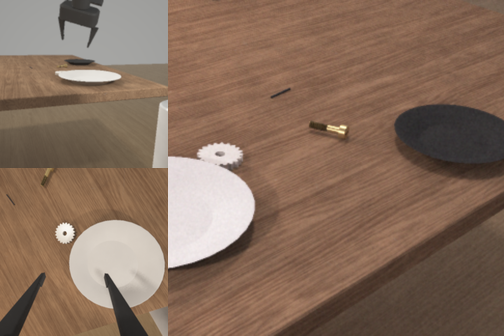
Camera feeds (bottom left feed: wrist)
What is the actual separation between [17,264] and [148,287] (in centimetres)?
38.2

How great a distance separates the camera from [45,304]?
1.033 ft

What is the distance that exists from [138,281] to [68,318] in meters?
0.23

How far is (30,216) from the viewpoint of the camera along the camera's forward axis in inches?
11.47

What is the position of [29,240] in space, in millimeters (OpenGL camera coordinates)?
(-171, 35, -302)

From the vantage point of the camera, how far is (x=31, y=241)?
0.983 ft

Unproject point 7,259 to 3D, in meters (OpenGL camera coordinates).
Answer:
(-0.260, -0.026, -0.331)

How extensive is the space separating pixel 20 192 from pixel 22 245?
160mm

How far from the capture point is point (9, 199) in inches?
11.70

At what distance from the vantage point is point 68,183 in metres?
0.25

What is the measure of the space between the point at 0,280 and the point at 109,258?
0.39 meters

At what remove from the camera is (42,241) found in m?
0.29

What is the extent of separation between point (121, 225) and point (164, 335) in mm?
420

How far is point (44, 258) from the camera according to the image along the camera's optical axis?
0.971ft

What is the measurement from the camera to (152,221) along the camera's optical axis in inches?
8.66

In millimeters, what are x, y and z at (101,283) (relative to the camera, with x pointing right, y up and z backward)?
(47, -82, -259)

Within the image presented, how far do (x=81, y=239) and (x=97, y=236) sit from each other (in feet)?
0.14

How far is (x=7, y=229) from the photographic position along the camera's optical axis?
316 mm
